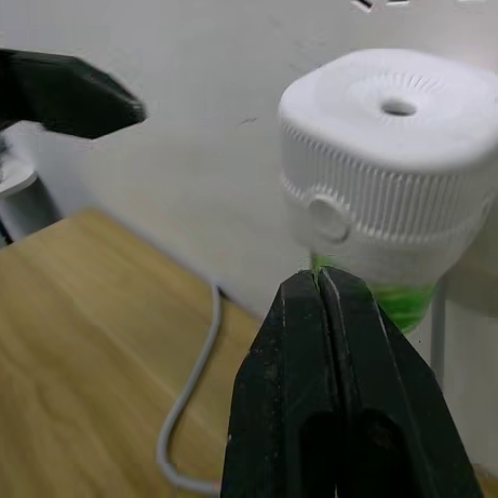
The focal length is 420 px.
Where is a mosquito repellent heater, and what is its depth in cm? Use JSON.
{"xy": [400, 136], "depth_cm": 9.6}
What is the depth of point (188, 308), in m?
0.428
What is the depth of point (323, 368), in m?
0.064
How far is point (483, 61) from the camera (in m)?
0.130
